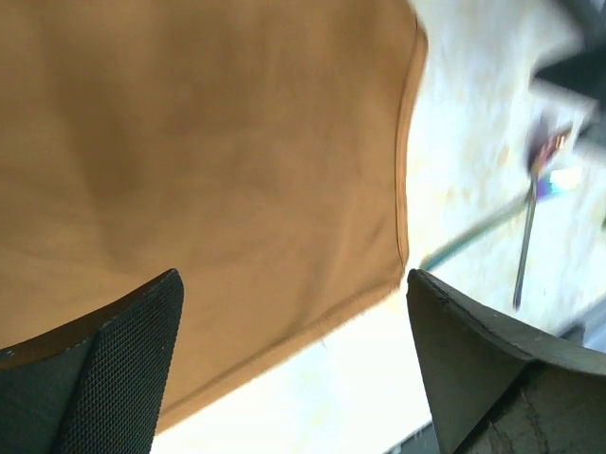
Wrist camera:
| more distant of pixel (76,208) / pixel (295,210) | pixel (295,210) |
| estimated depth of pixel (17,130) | 15.1 cm |
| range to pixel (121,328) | 9.5 cm |
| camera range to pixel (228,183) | 21.0 cm |
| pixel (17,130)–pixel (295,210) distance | 13.9 cm |
